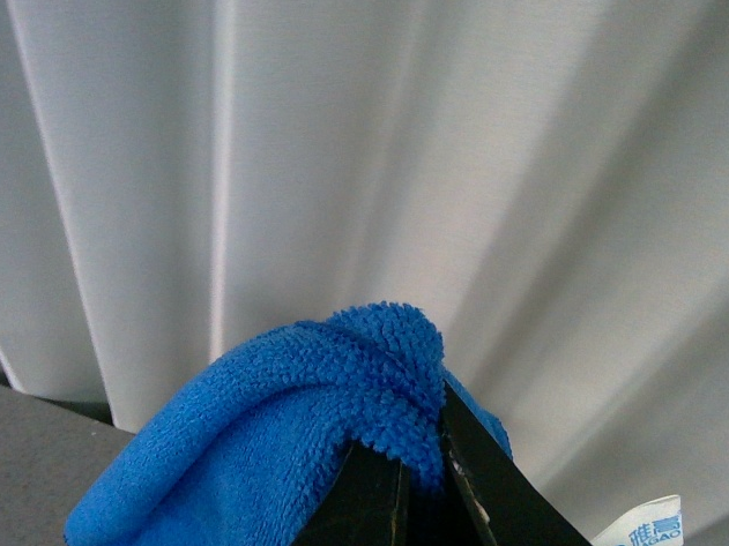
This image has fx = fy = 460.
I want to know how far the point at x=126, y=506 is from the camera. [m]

0.126 m, roughly.

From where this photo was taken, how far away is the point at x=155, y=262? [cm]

It's roughly 44.3 cm from the lens.

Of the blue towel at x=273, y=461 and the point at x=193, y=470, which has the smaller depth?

The blue towel at x=273, y=461 is nearer the lens.

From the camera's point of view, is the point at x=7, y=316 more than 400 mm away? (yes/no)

yes

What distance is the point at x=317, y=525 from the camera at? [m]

0.060 m, roughly.

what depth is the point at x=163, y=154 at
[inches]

Depth: 14.2 in.

